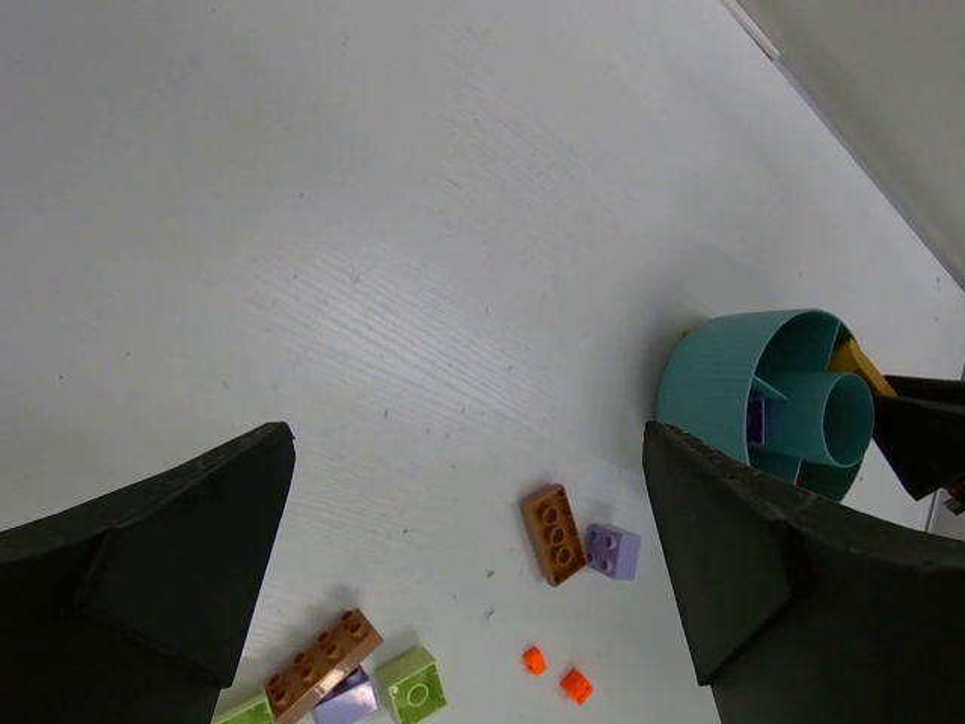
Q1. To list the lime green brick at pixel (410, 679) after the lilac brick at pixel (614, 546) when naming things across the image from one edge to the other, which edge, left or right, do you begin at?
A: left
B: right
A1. B

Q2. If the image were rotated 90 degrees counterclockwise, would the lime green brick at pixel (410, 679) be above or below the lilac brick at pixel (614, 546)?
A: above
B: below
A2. B

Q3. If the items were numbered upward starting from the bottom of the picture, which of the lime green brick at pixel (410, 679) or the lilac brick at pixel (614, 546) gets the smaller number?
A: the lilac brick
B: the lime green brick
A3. B

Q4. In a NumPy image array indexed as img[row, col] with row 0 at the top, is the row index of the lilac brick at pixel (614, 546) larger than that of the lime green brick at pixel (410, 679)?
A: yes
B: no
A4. B

